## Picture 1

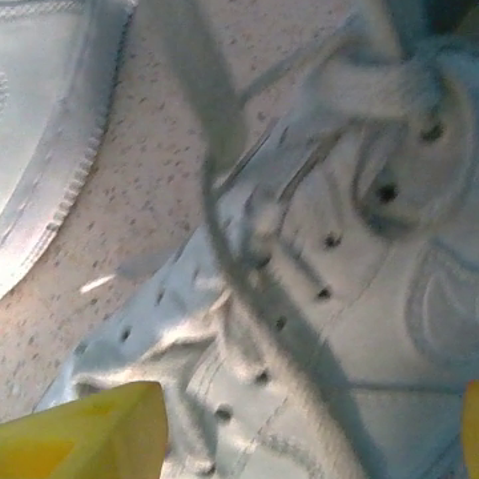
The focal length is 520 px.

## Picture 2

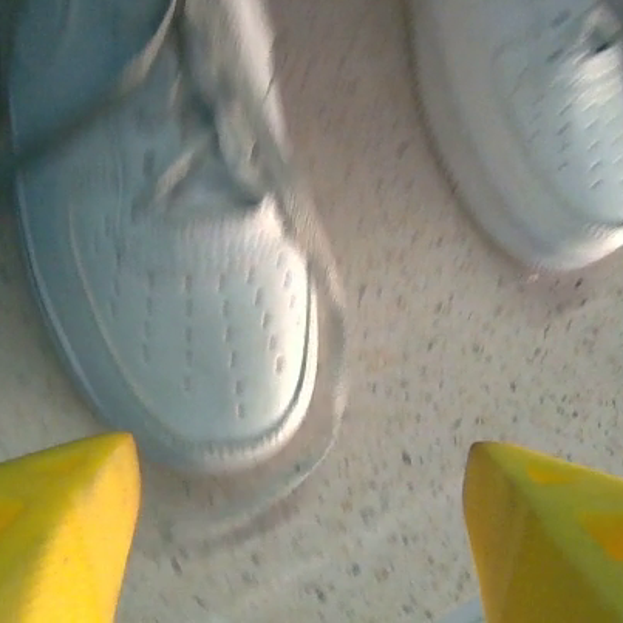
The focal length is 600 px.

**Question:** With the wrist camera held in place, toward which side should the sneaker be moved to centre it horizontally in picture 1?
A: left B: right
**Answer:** B: right

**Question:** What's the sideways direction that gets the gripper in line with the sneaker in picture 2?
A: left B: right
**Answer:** B: right

